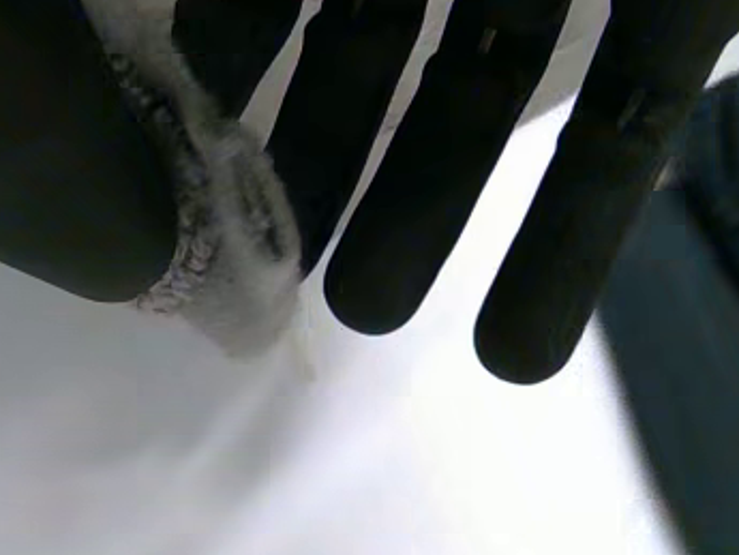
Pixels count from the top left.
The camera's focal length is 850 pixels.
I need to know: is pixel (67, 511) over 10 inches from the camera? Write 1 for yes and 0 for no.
0
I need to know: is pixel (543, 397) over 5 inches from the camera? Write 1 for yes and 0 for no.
1
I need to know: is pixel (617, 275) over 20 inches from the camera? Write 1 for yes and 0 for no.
0
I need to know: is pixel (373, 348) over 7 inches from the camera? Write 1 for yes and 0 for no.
1
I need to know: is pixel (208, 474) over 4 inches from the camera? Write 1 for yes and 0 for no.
1
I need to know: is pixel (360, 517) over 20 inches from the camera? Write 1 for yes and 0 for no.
0
